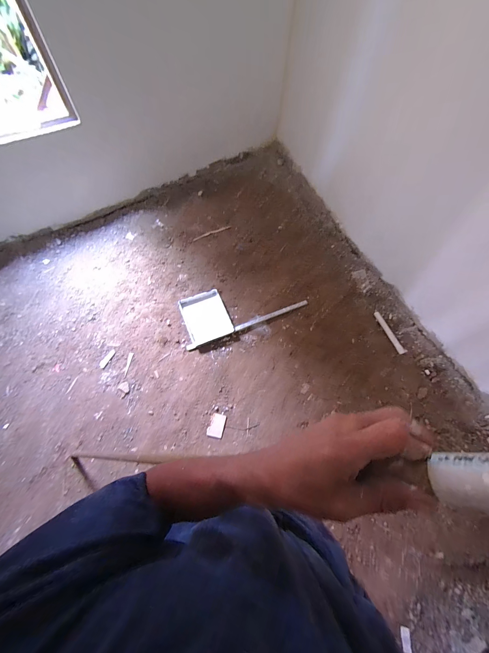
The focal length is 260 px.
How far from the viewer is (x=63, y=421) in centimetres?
141.7

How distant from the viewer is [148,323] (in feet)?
5.915

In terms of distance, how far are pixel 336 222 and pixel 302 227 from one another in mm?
286

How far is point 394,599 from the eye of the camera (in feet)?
3.758

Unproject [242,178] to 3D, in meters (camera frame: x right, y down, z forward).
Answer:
(-0.021, -1.445, 2.534)

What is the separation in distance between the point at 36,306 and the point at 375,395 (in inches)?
92.70

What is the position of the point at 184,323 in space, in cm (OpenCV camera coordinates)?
(-41.5, -2.3, 180.1)

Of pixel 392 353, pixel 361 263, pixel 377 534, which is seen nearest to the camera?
pixel 377 534

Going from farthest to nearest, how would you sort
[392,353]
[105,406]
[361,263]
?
[361,263] > [392,353] > [105,406]

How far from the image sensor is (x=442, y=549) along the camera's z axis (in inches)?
49.11

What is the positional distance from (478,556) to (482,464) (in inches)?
68.67

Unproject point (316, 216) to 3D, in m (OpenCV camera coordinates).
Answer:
(0.626, -0.959, 2.253)

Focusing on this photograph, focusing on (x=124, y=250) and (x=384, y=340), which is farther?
(x=124, y=250)

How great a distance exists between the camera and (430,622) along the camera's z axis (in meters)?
1.115

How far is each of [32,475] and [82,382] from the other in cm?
49.6

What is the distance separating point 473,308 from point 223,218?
1.935m

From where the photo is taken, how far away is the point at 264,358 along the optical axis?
5.420 feet

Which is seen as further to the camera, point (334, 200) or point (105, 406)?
point (334, 200)

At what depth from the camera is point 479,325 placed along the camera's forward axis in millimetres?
1516

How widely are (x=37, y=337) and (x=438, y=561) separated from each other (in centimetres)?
250.8

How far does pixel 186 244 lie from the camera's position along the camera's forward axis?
2.176 meters

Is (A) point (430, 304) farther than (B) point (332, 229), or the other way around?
(B) point (332, 229)

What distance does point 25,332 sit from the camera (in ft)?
5.469
